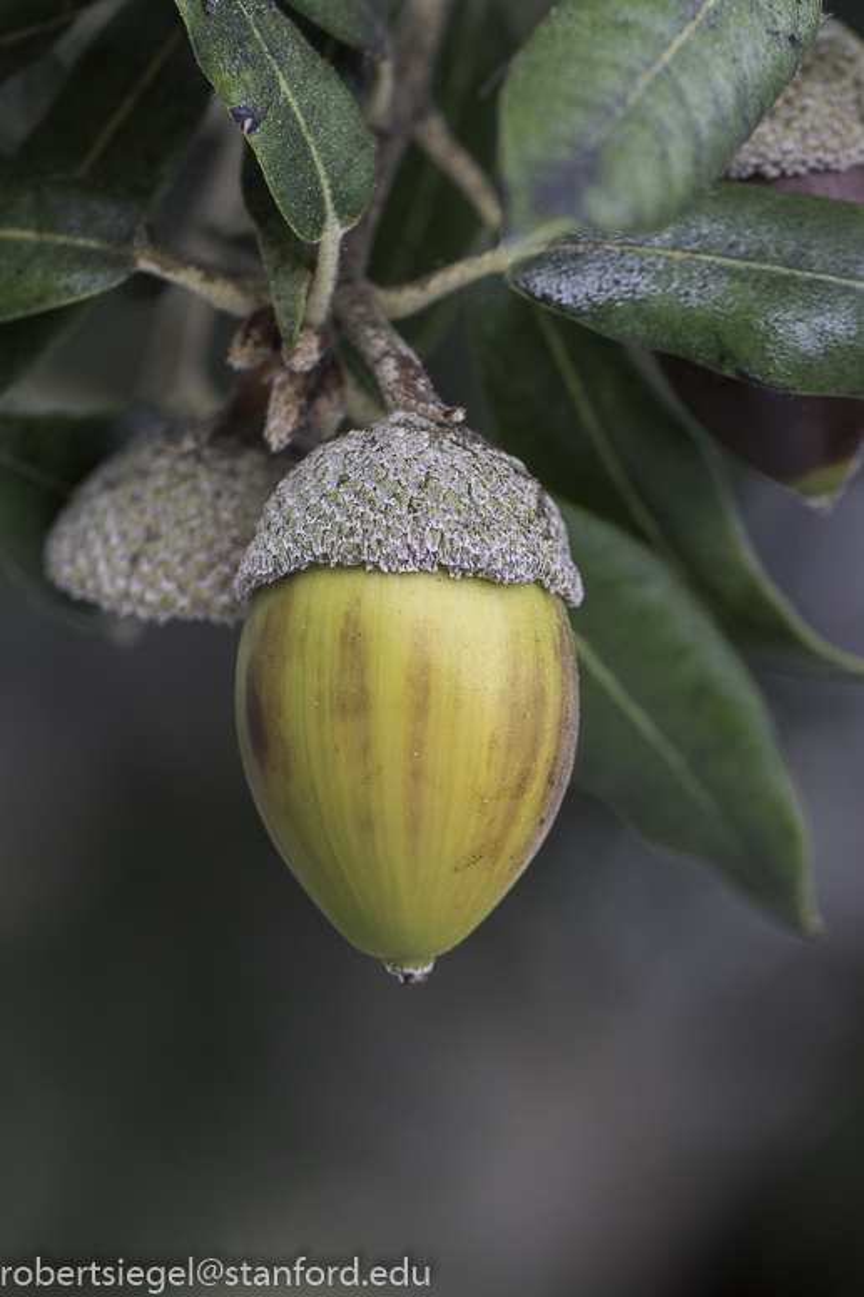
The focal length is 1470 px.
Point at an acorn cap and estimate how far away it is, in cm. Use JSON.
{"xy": [413, 510], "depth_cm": 7.4}
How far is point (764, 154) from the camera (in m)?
0.09
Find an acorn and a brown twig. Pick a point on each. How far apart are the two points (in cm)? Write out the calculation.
Acorn: pixel (408, 679), depth ≈ 7.3 cm
Brown twig: pixel (388, 356), depth ≈ 8.1 cm
Offset in the image plane ≈ 1.8 cm
Depth offset = 8.1 − 7.3 = 0.8 cm
Total distance = √(offset in the image plane² + depth offset²) = √(1.8² + 0.8²) = 2.0 cm
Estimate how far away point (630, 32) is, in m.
0.07
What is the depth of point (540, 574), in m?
0.08
